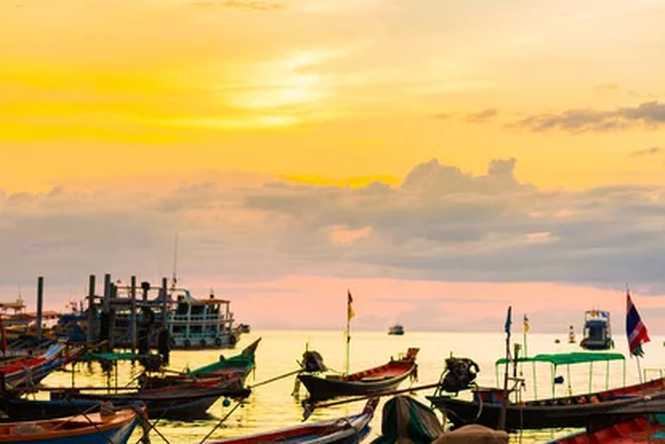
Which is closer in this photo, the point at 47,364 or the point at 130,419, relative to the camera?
the point at 130,419

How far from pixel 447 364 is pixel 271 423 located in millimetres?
8164

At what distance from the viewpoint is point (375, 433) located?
4333 cm

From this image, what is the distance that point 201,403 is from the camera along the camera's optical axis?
43148 millimetres

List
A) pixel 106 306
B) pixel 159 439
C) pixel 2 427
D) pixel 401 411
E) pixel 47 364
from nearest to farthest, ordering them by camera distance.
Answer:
1. pixel 401 411
2. pixel 2 427
3. pixel 159 439
4. pixel 47 364
5. pixel 106 306

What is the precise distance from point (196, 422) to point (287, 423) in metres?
4.29

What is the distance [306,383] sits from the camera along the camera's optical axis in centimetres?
5335

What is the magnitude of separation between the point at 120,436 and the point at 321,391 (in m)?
24.3

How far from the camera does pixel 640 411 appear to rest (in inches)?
930

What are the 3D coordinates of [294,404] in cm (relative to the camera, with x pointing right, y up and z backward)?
(-204, -969, -5774)

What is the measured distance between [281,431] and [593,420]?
8.27 m

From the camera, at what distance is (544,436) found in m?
42.6

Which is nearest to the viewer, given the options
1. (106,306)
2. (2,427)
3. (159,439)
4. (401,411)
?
(401,411)

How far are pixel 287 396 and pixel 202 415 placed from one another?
1811cm

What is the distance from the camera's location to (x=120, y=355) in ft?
173

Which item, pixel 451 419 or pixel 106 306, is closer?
pixel 451 419

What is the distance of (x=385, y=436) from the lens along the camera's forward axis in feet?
73.0

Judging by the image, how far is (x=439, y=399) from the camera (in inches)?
1522

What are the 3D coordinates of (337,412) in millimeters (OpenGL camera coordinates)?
(239, -9456, -54018)

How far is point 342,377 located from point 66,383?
2090 centimetres

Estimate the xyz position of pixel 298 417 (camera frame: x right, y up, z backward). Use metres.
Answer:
(-1.54, -8.93, -49.71)

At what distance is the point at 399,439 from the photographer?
2204 centimetres

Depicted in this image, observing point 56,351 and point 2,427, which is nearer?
point 2,427
